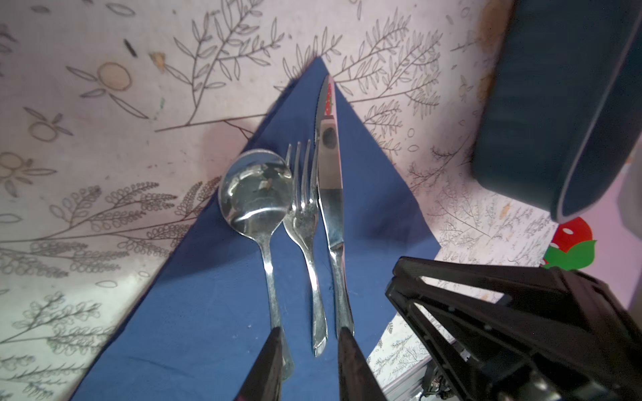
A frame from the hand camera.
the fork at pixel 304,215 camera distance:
0.130 meters
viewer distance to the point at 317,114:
0.113 meters
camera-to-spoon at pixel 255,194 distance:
0.097 meters
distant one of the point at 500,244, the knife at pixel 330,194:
the point at 500,244
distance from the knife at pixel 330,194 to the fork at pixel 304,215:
0.019 meters
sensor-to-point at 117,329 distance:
0.104 meters
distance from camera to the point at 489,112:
0.178 meters
